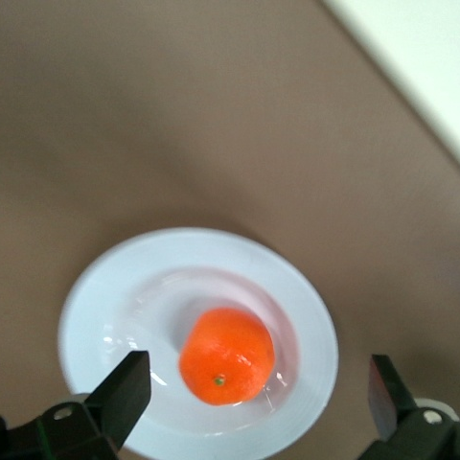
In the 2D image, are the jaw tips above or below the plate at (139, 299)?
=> In the 2D image, the jaw tips are below the plate at (139, 299).
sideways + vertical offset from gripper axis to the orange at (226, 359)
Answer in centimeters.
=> It's 2.8 centimeters left and 2.9 centimeters down in the gripper's frame.
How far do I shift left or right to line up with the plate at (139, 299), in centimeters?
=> Something like 10.5 centimeters left.
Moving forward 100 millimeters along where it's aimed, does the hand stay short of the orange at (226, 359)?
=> No
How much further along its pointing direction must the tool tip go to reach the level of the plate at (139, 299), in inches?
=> Something like 5.2 inches.
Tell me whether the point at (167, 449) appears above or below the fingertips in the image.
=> The point at (167, 449) appears below the fingertips in the image.
